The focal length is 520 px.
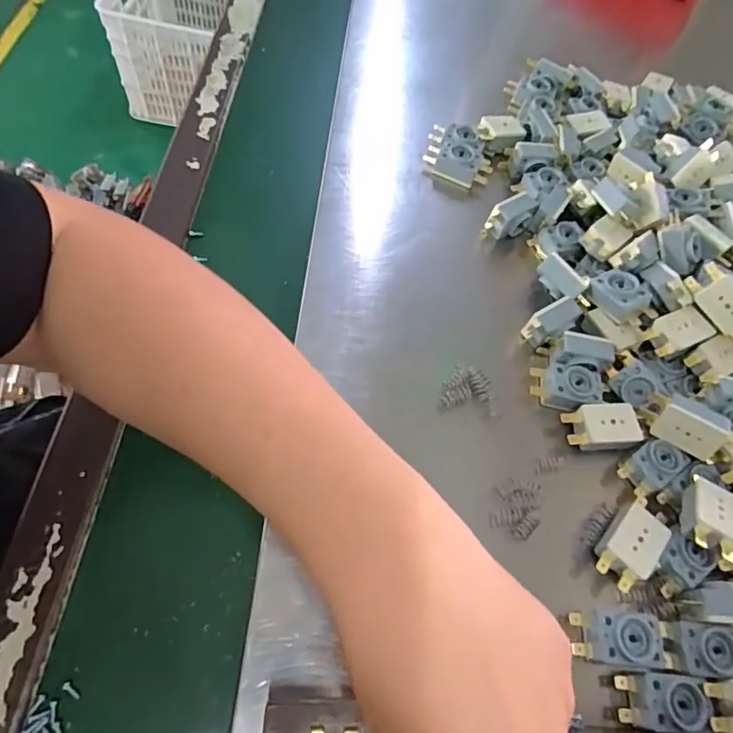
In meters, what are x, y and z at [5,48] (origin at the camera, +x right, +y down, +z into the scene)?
(-1.417, -1.251, 2.082)

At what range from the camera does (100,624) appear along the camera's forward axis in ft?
0.952

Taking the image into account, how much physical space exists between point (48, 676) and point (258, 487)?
174mm

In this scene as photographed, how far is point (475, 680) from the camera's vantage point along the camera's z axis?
0.180m

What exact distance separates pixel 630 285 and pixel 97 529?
387mm

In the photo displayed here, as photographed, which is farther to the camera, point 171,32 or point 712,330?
point 171,32

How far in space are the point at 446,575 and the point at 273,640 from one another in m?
0.134

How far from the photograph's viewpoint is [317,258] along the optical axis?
39.5 cm

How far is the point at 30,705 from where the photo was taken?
267 millimetres

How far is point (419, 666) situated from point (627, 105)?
0.565 metres

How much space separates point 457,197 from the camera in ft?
1.508

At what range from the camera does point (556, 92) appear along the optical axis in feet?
1.730

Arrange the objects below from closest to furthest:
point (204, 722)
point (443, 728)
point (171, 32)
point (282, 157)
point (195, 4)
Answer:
point (443, 728) < point (204, 722) < point (282, 157) < point (171, 32) < point (195, 4)

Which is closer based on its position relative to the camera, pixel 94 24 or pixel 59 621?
pixel 59 621

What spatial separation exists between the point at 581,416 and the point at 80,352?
0.296 metres

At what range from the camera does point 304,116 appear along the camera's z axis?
2.169 ft

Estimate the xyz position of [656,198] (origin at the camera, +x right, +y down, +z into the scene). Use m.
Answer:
(0.237, -0.136, 0.417)

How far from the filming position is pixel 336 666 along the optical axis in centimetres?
27.1

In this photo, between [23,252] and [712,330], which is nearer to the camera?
[23,252]

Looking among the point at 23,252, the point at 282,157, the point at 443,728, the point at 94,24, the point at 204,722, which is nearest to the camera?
the point at 443,728

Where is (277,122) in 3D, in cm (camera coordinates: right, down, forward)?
(-11.4, -31.4, 67.3)

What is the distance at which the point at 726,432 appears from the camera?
315 mm

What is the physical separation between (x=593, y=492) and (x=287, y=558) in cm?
20.5
